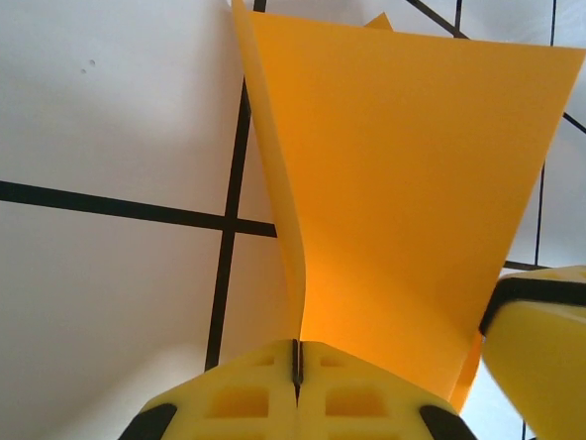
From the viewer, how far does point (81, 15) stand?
8.7cm

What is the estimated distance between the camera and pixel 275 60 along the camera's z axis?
103 mm

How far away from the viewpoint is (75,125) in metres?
0.087

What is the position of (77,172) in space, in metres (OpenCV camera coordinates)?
(-0.048, -0.011, 0.087)

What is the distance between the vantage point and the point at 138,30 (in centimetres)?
9.4

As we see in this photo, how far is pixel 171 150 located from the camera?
0.100 meters

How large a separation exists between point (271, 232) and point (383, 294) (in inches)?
1.47

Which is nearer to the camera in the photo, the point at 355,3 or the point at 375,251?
the point at 375,251

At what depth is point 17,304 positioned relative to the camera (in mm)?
81

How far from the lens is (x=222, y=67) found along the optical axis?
0.108m

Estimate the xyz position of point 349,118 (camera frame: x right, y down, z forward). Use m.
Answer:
(0.015, -0.027, 0.102)

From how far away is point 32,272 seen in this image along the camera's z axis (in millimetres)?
82

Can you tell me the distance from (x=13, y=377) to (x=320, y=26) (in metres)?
0.107

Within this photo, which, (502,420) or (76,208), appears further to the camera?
(502,420)

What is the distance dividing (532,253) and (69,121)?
23.6cm

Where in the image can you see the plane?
[413,177]

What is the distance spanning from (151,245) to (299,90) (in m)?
0.055

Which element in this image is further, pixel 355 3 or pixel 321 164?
pixel 355 3
